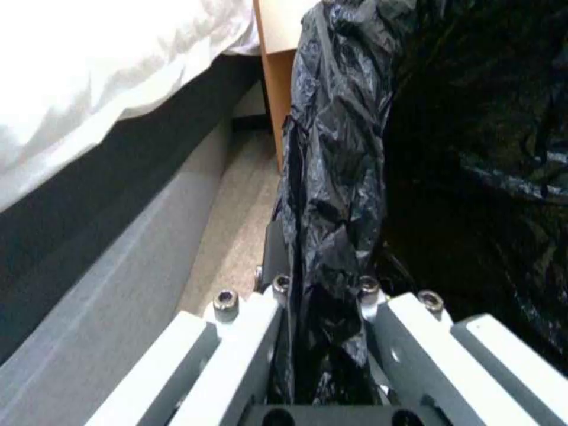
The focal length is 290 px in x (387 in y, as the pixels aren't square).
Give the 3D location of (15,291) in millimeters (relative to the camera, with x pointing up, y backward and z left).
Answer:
(-64, -327, 310)

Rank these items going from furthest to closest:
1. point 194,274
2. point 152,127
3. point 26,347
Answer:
point 194,274
point 152,127
point 26,347

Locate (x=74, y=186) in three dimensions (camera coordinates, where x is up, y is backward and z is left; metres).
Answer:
(0.030, -0.385, 0.284)

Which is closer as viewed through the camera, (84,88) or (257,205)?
(84,88)

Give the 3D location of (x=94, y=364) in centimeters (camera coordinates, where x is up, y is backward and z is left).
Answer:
(-15.3, -39.5, 26.5)

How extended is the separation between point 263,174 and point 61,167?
63.6cm

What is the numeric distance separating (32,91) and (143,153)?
0.687 ft

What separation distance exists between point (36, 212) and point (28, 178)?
5.5 cm

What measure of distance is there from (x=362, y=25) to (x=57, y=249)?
0.425m

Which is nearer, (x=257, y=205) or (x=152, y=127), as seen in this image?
(x=152, y=127)

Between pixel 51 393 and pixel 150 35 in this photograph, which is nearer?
pixel 51 393

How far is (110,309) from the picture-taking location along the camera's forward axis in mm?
423

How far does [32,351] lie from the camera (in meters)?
0.338

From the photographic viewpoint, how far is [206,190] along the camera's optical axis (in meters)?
0.805

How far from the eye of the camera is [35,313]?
0.350 m

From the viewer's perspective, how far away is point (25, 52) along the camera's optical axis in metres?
0.286

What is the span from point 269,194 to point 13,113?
0.617m

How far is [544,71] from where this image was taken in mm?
160

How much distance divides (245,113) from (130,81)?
2.867 feet

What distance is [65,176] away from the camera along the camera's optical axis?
0.371m

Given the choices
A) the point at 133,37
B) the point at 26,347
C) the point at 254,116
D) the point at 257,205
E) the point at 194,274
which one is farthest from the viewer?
the point at 254,116

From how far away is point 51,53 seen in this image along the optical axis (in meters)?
0.308

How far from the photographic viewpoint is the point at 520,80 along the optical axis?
166 mm
